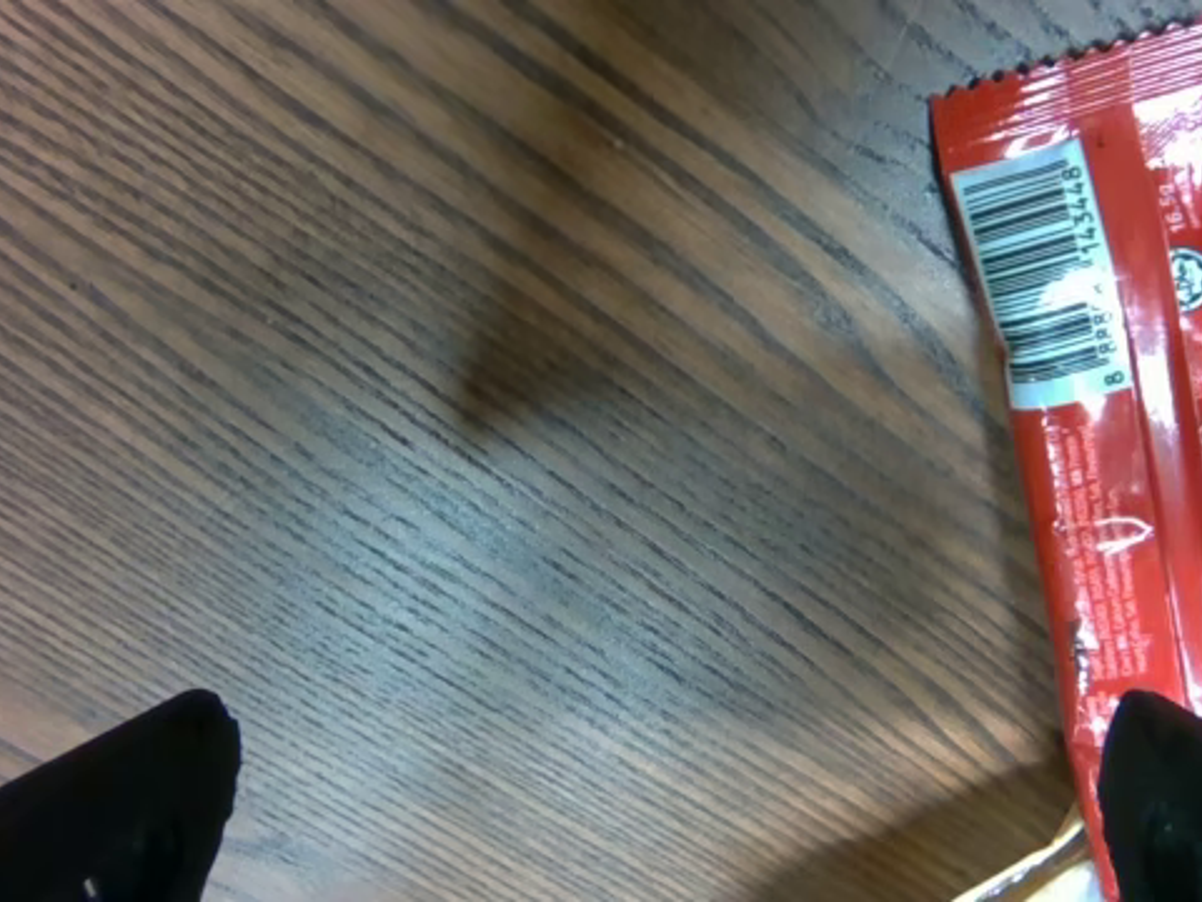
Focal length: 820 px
Query: How long would a straight line from the white barcode @ (1030, 209) to the red stick packet @ (1085, 146) be in mm? Answer in a sentence.
Result: I get 9 millimetres.
Query: What would the white barcode measure tip to tip in mm? Answer in a sentence.
Result: I'd say 33 millimetres.
